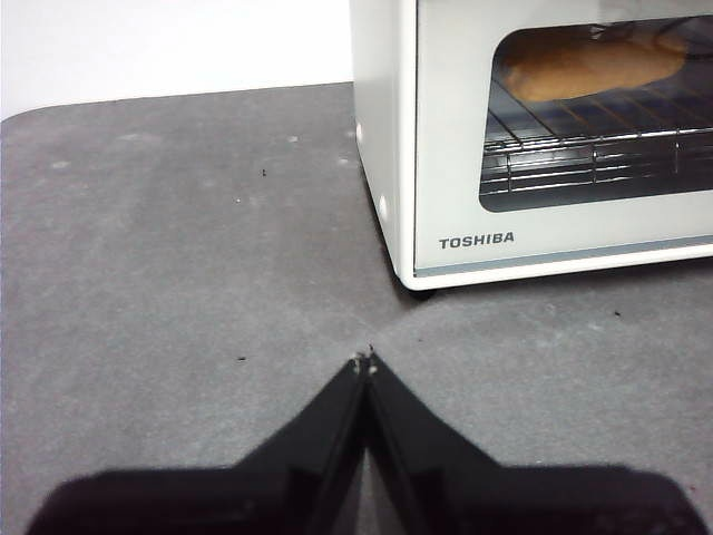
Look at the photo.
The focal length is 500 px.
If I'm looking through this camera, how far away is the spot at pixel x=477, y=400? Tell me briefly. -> Its depth is about 25.0 cm.
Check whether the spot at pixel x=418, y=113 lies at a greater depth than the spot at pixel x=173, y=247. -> no
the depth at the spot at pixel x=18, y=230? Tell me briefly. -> The camera is 40.0 cm from the spot at pixel x=18, y=230.
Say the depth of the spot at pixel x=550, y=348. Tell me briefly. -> I'd estimate 27.6 cm.
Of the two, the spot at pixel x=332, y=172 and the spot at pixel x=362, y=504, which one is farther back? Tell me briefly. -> The spot at pixel x=332, y=172, I'd say.
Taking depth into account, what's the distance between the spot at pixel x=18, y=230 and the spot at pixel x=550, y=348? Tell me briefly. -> Estimated: 40.1 cm.
